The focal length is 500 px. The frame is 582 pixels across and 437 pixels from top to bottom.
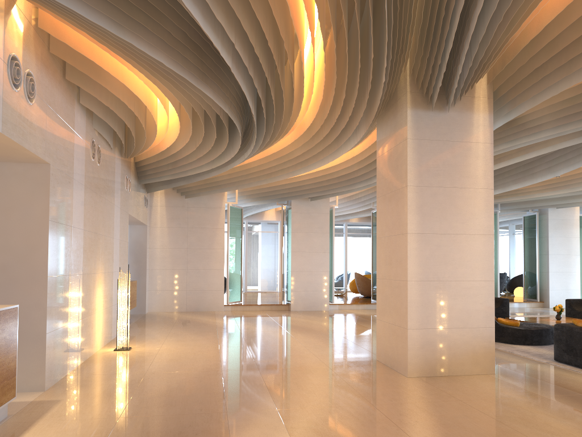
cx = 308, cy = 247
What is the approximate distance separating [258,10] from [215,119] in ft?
11.7

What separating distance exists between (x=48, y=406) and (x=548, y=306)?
16855mm

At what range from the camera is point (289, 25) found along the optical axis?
5836mm

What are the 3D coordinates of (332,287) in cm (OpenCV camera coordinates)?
(79, 130, 1666)

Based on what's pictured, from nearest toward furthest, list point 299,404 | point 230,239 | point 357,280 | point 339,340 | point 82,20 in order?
point 82,20
point 299,404
point 339,340
point 230,239
point 357,280

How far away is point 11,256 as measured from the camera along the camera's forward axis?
5.71 m

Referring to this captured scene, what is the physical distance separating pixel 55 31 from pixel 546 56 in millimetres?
5432

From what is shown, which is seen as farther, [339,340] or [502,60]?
[339,340]

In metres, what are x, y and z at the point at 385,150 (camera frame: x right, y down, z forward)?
(1.14, -1.44, 7.50)

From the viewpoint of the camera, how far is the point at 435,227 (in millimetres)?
6685

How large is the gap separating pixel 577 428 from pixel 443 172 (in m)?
3.50

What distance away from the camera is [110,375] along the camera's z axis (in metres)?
6.59

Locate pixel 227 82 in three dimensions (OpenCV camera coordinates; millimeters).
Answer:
(-1045, -2135, 6514)

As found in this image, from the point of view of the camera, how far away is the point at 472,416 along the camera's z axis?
4875 mm

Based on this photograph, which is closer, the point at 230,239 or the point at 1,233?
the point at 1,233

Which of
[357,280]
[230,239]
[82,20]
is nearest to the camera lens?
[82,20]

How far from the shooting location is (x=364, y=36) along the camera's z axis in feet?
23.0

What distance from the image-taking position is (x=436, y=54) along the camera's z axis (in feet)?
18.4

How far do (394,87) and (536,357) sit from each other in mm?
4765

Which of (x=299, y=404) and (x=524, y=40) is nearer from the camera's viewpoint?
(x=299, y=404)

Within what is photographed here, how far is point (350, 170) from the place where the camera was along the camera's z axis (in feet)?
40.9

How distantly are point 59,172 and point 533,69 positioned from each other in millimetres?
5814

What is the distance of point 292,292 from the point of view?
52.4 feet
